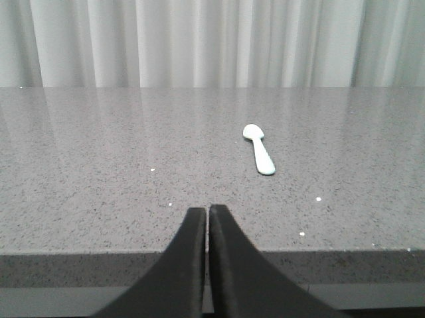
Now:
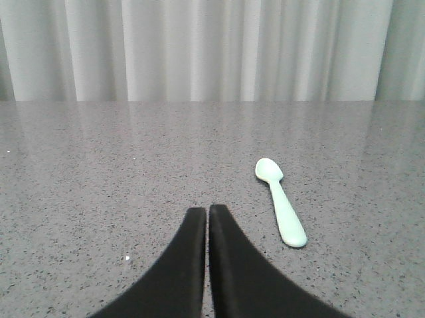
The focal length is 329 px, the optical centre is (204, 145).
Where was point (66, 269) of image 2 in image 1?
[110, 185]
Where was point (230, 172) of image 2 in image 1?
[224, 135]
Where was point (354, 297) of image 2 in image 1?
[301, 198]
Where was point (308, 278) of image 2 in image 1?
[272, 189]
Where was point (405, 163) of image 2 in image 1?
[361, 129]
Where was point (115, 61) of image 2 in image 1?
[128, 53]
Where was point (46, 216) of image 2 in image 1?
[89, 159]
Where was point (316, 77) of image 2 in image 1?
[301, 67]
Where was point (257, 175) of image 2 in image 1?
[244, 136]
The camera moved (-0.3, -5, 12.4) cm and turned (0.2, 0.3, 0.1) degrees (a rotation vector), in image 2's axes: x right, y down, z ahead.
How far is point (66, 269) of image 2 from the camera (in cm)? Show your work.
Match in image 1: (110, 185)
Lens distortion: small
With the camera's turn undone = (110, 185) rotated by (-0.2, -0.3, -0.1) degrees = (108, 186)
Parallax in y = 186 - 269 = -83 px
Pixels from centre = 186 - 145 = 41 px
Depth = (focal length × move down - pixels from centre × move ahead) / parallax = (329 × (-5) - 41 × 12.4) / (-83) = (-1645 - 508.4) / (-83) = -2153.4 / (-83) = 25.9 cm
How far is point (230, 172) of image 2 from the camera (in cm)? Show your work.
Match in image 1: (224, 135)
Lens distortion: small
With the camera's turn undone = (224, 135) rotated by (-0.2, -0.3, -0.1) degrees = (222, 136)
Parallax in y = 136 - 172 = -36 px
Pixels from centre = 136 - 145 = -9 px
Depth = (focal length × move down - pixels from centre × move ahead) / parallax = (329 × (-5) - (-9) × 12.4) / (-36) = (-1645 - (-111.6)) / (-36) = -1533.4 / (-36) = 42.6 cm
